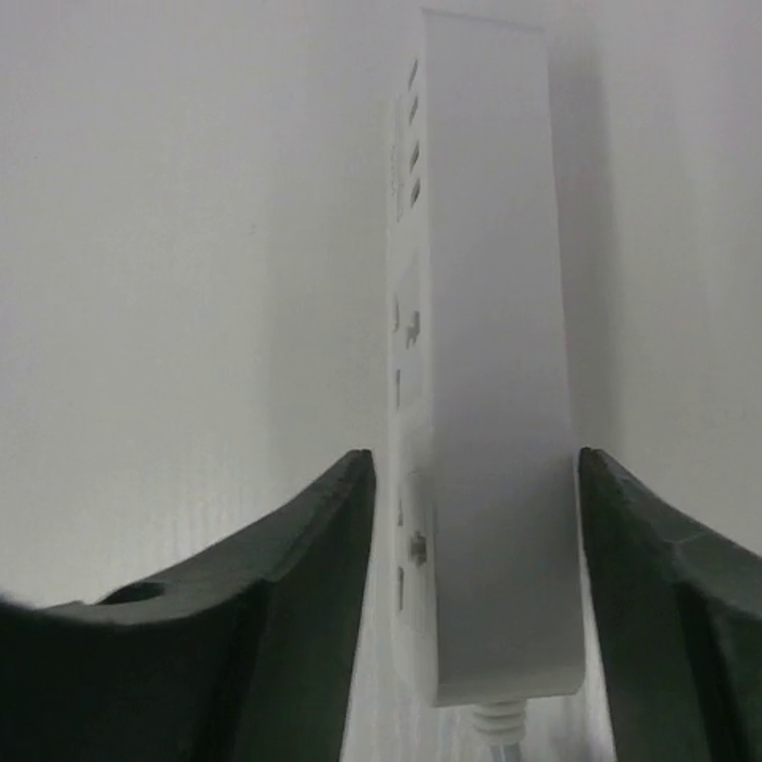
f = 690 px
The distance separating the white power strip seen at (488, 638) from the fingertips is 37 millimeters.
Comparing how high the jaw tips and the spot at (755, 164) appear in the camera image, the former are lower.
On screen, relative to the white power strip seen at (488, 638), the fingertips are higher.
